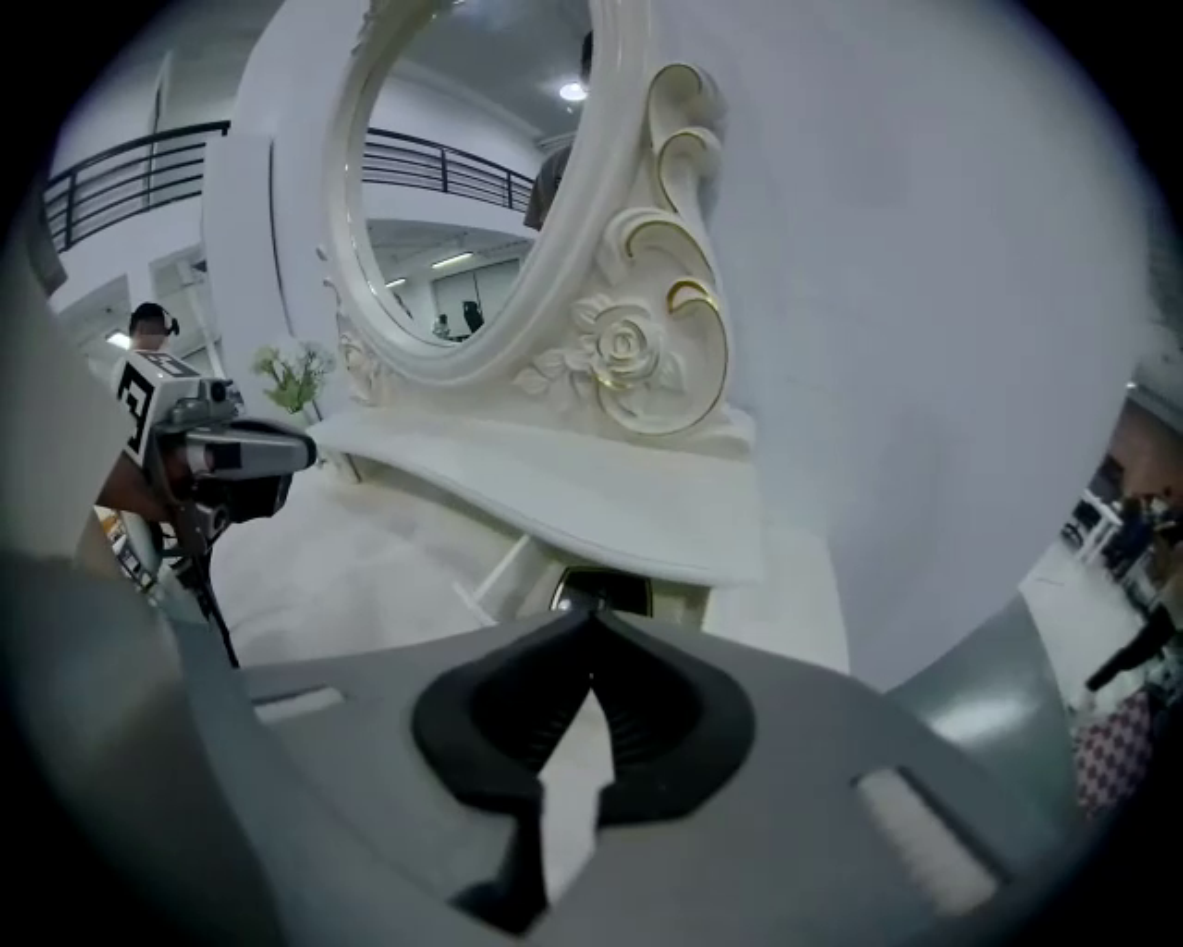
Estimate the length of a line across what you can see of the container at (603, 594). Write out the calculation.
True size ≈ 7.2 cm
Edges: (554, 586), (652, 594)
Size in the image = sqrt((652 - 554)^2 + (594 - 586)^2) = 98 px
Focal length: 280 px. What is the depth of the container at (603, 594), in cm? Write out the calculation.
Depth = focal length * true size / size in the image = 280 * 7.2 / 98 = 20.6 cm
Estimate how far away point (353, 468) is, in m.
0.394
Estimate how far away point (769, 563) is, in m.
0.255
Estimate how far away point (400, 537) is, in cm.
30.5
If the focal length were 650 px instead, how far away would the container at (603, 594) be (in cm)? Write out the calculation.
Depth = focal length * true size / size in the image = 650 * 7.2 / 98 = 47.8 cm
